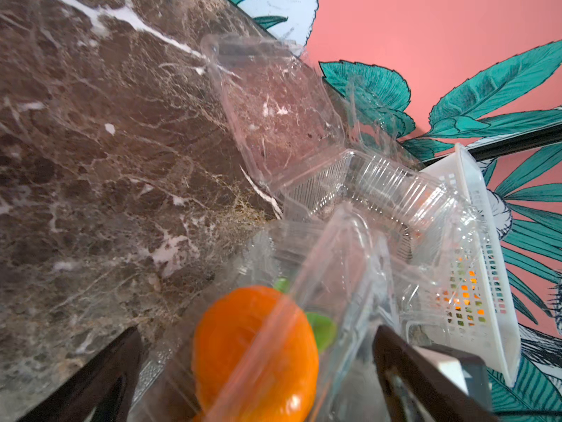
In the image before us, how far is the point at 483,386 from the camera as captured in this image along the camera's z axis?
15.4cm

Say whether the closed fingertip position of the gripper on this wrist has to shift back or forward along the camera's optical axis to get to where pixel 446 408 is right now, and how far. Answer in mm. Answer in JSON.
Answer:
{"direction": "back", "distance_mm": 28}

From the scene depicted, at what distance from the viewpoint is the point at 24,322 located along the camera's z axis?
0.101 meters

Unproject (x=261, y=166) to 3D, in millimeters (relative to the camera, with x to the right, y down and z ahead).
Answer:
(-21, -41, 233)

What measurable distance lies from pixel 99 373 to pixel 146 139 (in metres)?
0.135

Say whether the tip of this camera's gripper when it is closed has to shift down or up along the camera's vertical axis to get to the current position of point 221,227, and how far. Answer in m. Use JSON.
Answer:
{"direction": "up", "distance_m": 0.035}

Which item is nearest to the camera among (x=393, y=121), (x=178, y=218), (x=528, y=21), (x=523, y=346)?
(x=178, y=218)

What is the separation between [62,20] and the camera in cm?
12.8

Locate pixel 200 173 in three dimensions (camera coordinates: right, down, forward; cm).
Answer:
(-6.5, -2.8, 18.3)

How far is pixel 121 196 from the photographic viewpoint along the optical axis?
0.456 feet

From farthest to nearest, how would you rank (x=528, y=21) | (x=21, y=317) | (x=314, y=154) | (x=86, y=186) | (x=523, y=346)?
(x=523, y=346), (x=528, y=21), (x=314, y=154), (x=86, y=186), (x=21, y=317)

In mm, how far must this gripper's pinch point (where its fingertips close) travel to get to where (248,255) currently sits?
112

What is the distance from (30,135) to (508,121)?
2.630 ft

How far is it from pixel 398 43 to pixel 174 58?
33.2cm

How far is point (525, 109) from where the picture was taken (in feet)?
1.776

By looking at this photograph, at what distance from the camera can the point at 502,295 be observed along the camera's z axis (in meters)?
0.554

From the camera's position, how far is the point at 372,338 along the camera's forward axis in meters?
0.229

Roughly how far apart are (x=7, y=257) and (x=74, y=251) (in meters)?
0.026

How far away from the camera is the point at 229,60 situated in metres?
0.224

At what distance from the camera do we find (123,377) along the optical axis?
78 mm

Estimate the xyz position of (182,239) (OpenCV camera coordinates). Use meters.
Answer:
(-0.072, 0.019, 0.164)

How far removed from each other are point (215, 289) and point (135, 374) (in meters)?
0.091

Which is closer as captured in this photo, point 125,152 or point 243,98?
point 125,152

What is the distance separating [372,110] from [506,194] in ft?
1.491

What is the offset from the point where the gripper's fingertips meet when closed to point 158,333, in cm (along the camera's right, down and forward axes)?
(-6.7, 2.5, 4.8)

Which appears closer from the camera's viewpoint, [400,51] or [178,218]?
[178,218]
